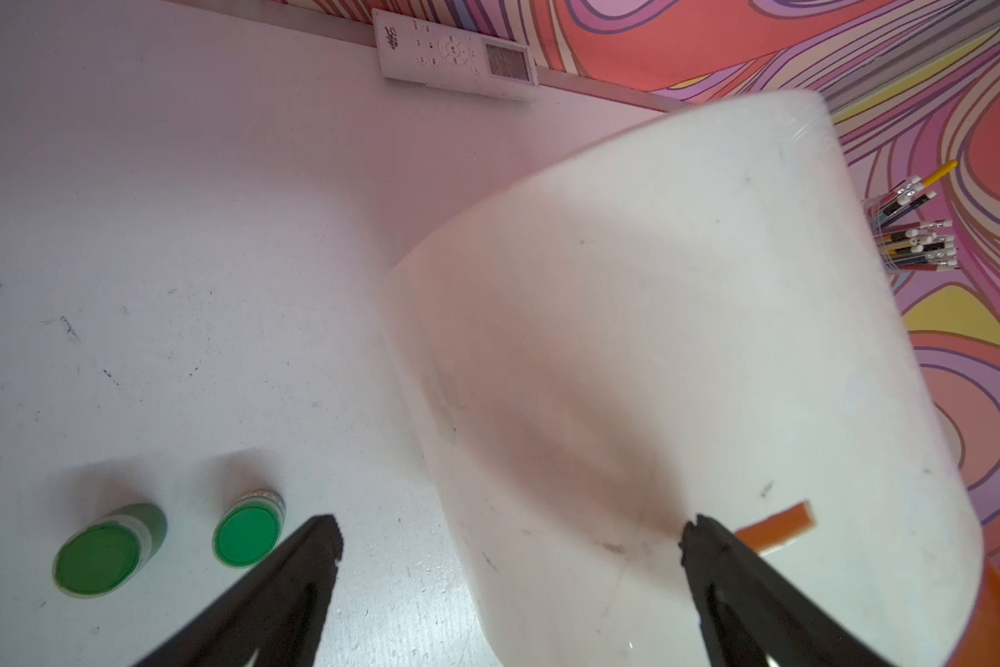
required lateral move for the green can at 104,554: left
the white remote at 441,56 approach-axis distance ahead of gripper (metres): 0.329
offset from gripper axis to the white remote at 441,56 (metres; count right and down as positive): (-0.059, -0.139)
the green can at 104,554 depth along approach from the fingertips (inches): 2.3
